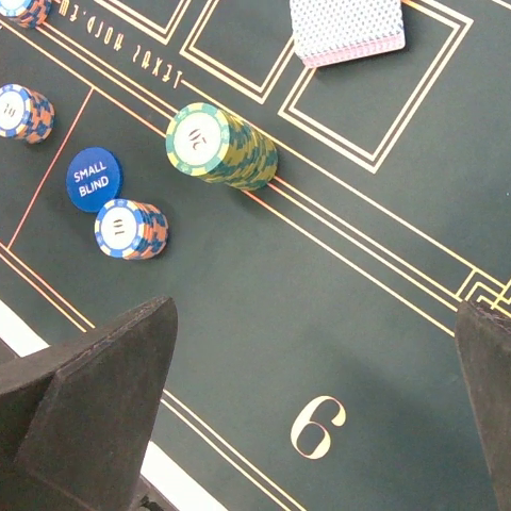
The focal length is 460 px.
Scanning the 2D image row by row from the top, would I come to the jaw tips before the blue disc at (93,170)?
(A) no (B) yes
(A) no
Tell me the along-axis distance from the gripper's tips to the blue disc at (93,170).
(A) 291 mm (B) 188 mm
(B) 188 mm
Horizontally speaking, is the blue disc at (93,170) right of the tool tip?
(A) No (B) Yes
(A) No
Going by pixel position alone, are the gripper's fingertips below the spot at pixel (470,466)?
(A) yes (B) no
(B) no
